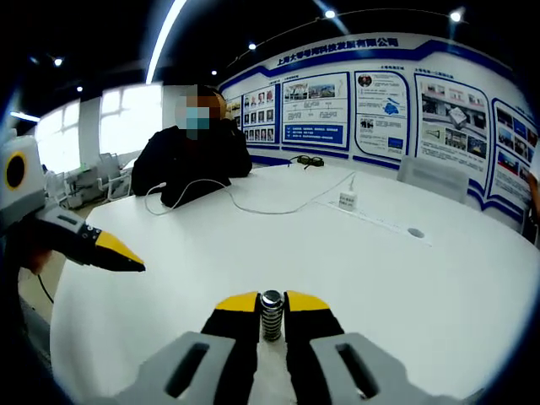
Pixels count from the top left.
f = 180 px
Question: Find the difference in distance from the camera, point (281, 128) versus the posters seen at (382, 105). In meters, please. A rough figure will do.
Answer: 1.3

Question: Tell me the distance from the viewpoint to the spring seen at (271, 321). In meters, please. A rough figure will do.
Answer: 0.1

Question: What is the depth value of point (395, 261) in meters? A rough figure will do.
Answer: 0.2

Question: If I'm looking through this camera, how far away is point (225, 84) in meters? A rough figure will do.
Answer: 3.5

Question: Which is the closer of the two, point (322, 97) or point (410, 195)?
Answer: point (410, 195)

